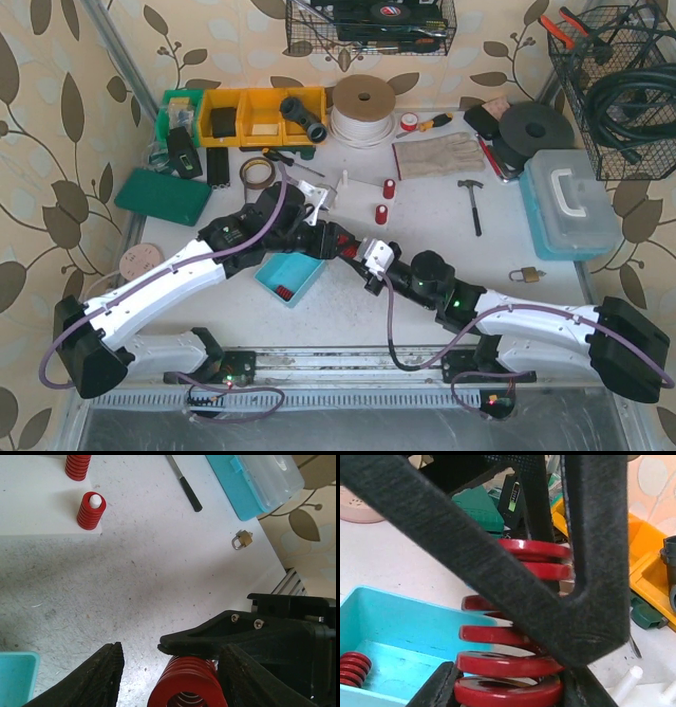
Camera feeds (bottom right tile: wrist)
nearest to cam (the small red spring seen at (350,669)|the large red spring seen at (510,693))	large red spring
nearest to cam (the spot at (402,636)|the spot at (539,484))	spot at (539,484)
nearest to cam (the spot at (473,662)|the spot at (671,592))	spot at (473,662)
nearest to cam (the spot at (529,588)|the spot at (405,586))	spot at (529,588)
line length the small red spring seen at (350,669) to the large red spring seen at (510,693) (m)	0.241
